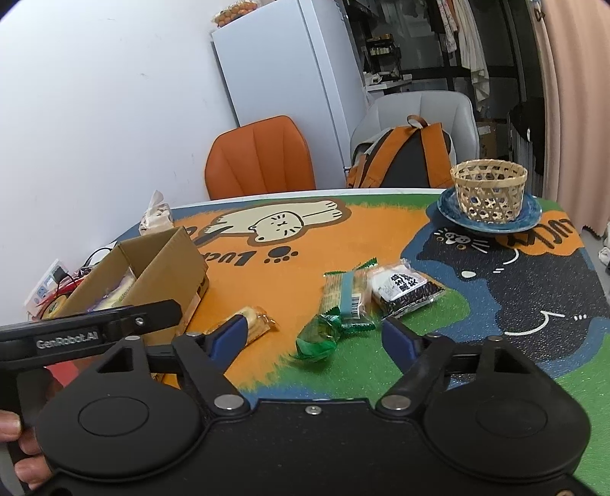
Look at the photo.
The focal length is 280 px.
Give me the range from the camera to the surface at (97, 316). 11.7 cm.
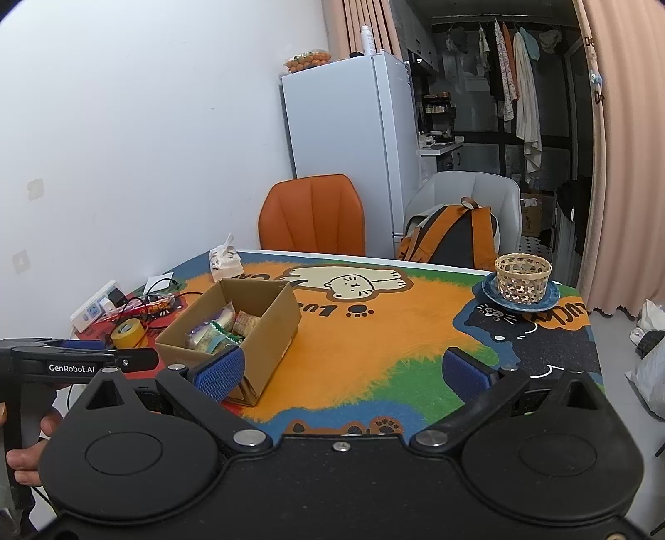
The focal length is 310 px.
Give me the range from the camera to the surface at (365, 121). 122.8 cm.
